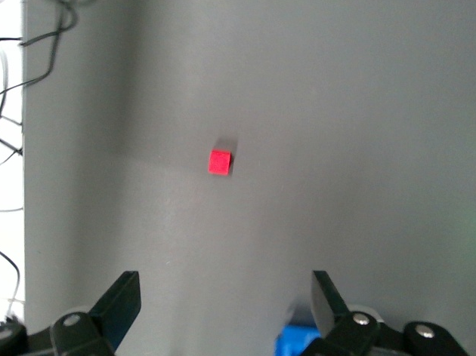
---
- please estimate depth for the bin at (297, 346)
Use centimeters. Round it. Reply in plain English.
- I'd estimate 60 cm.
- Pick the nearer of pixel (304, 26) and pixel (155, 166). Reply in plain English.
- Pixel (304, 26).
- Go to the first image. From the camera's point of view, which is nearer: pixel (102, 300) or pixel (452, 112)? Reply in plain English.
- Pixel (102, 300) is closer to the camera.
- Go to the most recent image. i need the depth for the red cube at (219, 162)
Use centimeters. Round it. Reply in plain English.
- It's roughly 54 cm from the lens.
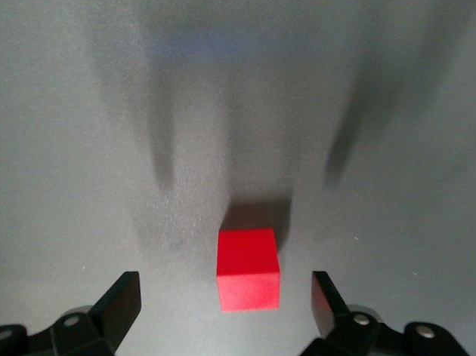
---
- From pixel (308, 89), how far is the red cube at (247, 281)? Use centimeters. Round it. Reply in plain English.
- Around 11 cm, point to point.
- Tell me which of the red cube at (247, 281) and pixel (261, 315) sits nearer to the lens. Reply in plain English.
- Pretty sure it's the red cube at (247, 281).
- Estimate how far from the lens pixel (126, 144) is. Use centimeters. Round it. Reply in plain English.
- It's 16 cm away.
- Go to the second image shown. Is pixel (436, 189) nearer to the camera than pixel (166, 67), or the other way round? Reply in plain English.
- Pixel (166, 67) is closer.
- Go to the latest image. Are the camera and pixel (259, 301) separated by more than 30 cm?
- no
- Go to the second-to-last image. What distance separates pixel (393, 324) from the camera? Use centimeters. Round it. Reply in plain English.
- About 67 cm.
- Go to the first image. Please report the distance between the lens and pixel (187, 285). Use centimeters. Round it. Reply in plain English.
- The depth is 64 cm.
